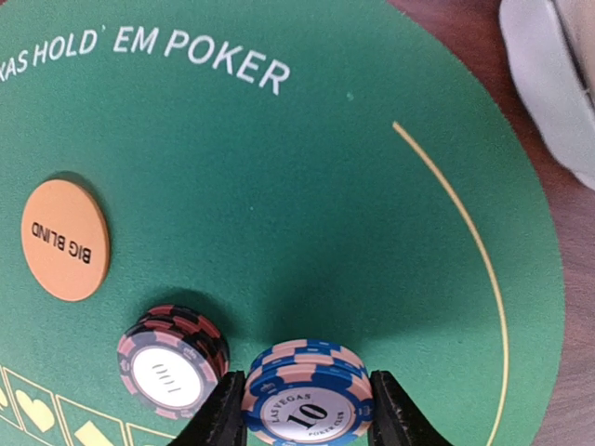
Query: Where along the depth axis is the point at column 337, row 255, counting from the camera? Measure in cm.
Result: I'd estimate 10.4 centimeters.
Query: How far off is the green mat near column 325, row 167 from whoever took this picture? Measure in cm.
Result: Roughly 10.1 centimeters.
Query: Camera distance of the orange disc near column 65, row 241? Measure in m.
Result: The orange disc near column 65, row 241 sits about 0.100 meters away.
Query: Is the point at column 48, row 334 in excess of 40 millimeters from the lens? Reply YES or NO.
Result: YES.
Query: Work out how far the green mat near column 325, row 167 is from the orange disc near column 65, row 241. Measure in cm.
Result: roughly 10.4 centimeters
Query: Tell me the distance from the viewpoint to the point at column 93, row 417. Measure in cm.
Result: The camera is 11.4 centimeters from the point at column 93, row 417.
